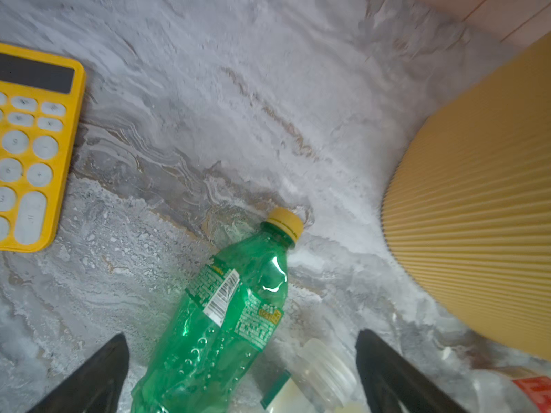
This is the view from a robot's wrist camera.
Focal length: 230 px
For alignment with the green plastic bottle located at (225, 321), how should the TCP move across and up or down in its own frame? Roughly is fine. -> Left 1 centimeter, down 4 centimeters.
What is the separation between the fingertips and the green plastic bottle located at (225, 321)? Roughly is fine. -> 6 centimeters.
